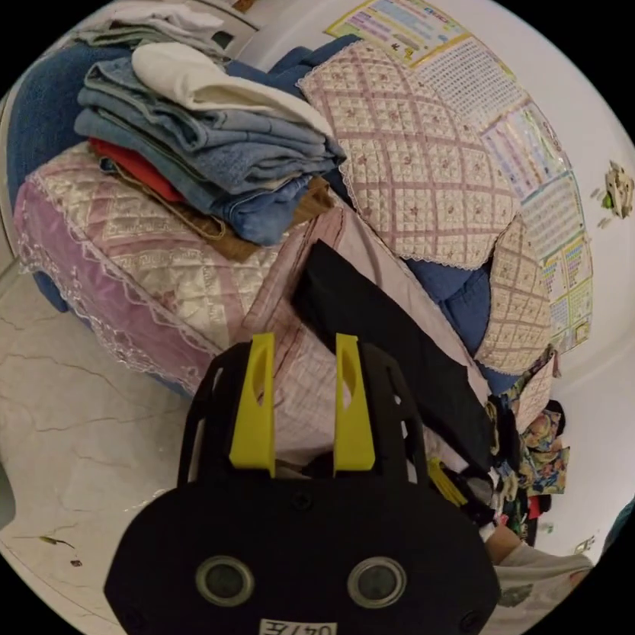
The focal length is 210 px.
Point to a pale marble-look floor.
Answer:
(49,413)

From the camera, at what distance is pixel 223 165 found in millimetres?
180

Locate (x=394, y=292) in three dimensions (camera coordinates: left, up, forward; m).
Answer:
(-0.285, 0.096, 0.774)

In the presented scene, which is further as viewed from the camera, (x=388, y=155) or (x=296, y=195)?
(x=388, y=155)

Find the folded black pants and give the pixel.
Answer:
(386,344)

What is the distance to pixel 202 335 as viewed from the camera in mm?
297

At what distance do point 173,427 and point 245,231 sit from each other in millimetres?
906

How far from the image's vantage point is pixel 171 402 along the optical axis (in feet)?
2.571

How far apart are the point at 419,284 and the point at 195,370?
119.4 centimetres

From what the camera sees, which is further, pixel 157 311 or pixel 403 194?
pixel 403 194

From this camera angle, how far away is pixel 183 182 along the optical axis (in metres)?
0.215

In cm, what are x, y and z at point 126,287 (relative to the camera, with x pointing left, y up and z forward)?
(28.6, 5.3, 24.6)

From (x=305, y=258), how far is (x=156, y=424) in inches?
36.19

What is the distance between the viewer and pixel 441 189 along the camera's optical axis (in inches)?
33.73

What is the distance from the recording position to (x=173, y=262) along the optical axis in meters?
0.291

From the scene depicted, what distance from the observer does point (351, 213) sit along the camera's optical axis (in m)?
0.880

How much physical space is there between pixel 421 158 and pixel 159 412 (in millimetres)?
1657

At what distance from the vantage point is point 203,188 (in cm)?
22.5

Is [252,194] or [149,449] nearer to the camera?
[252,194]
